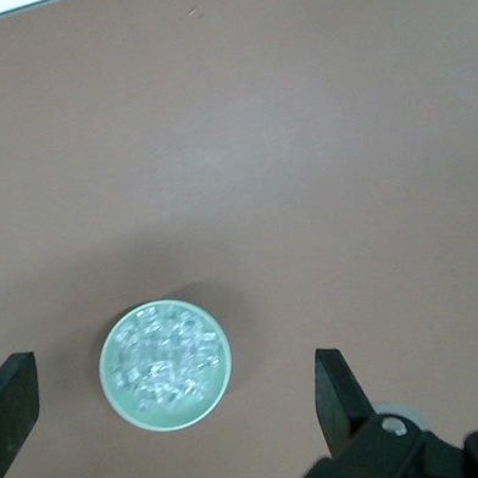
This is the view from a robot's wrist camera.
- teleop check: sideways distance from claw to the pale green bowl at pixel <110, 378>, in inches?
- 3.5 inches to the left.
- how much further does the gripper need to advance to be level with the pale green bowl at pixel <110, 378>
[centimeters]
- About 31.3 centimeters.
